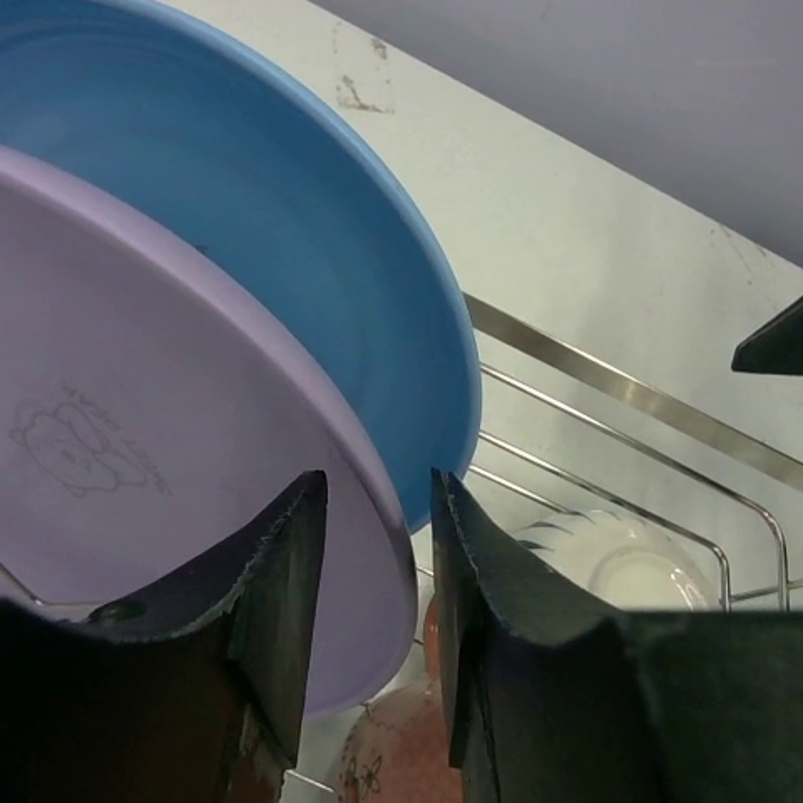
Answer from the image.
The side offset from the fingertips to the bowl seen at column 81, row 388 works out to 7 centimetres to the left.
Aligning the TCP with the blue plate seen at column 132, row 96 requires a shift to the left.
The along-axis distance from the fingertips to the bowl seen at column 81, row 388 works out to 3 centimetres.
In this image, the depth of the blue plate is roughly 16 centimetres.
